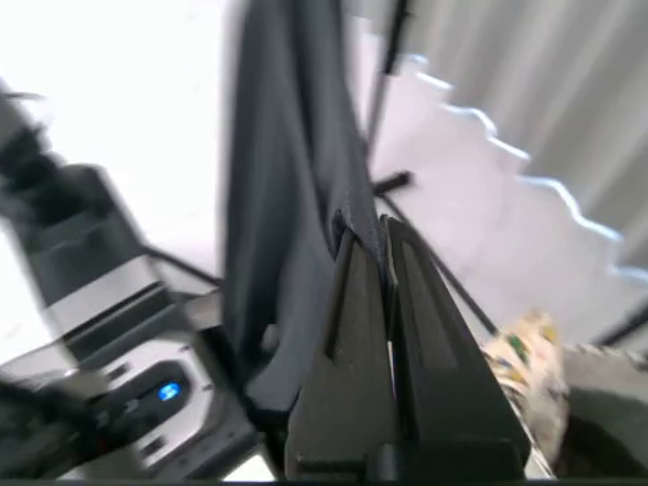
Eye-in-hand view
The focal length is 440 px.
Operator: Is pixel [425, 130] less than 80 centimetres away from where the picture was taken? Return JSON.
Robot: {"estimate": false}
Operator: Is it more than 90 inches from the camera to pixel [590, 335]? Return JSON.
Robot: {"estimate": false}
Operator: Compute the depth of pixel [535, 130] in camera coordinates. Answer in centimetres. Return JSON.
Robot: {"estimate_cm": 143.8}
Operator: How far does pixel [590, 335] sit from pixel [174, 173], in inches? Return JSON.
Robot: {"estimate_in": 51.6}
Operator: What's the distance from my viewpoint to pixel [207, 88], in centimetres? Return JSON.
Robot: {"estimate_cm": 162.2}
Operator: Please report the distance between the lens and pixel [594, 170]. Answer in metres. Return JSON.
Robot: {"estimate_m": 1.301}
